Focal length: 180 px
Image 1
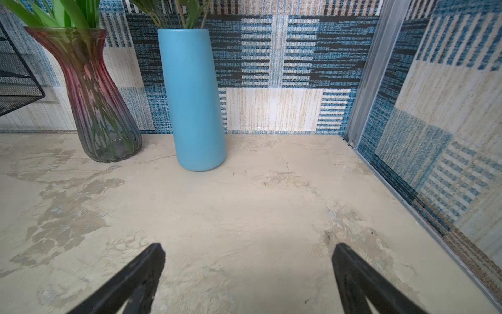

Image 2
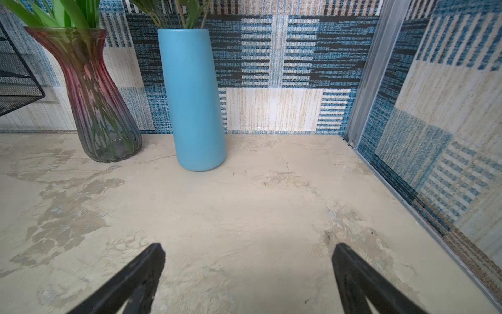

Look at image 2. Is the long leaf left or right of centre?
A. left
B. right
A
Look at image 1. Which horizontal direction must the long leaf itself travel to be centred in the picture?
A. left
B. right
B
